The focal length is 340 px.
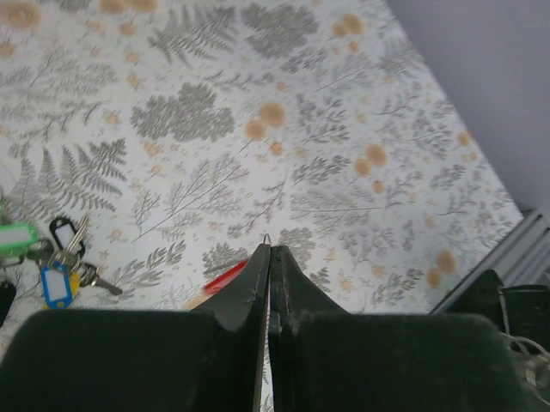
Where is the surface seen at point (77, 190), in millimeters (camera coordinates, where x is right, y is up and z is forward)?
(-217, 21, 360)

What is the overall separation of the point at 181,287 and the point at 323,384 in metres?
0.367

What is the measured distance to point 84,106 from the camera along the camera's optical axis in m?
0.388

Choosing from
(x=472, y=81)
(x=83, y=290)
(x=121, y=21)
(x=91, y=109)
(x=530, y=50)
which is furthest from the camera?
(x=472, y=81)

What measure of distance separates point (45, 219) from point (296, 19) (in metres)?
0.481

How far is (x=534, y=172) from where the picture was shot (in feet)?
2.099

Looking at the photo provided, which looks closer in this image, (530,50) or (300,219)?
(300,219)

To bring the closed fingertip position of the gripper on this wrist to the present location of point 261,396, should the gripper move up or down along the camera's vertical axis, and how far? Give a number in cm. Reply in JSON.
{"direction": "down", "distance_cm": 2.4}

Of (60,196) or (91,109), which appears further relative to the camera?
(91,109)

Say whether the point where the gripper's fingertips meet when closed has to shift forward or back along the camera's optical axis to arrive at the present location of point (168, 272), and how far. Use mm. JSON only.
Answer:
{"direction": "forward", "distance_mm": 222}

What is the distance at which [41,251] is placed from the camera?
1.083 ft

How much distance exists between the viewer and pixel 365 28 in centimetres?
61.9

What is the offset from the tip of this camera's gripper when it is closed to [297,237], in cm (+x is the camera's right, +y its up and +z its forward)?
(3.1, -1.7, 29.3)

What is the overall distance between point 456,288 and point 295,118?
1.204 ft

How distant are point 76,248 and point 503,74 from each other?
737 mm

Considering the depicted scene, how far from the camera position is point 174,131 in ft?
1.381

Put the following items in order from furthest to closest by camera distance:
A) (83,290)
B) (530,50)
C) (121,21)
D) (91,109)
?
(530,50)
(121,21)
(91,109)
(83,290)

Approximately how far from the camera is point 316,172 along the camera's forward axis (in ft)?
1.588

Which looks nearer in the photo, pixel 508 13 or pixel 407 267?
pixel 407 267

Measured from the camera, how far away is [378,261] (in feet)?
1.576

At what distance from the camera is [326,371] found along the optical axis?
0.099 ft

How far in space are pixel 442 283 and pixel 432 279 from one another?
0.063ft

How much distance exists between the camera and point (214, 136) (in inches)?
17.29

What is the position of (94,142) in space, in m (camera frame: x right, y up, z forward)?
(-0.210, 0.078, 0.381)

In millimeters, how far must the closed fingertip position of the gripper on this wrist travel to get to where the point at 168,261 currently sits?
257

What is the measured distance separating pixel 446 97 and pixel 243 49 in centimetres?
41.4

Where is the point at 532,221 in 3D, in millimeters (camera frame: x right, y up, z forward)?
(499, -20, 645)
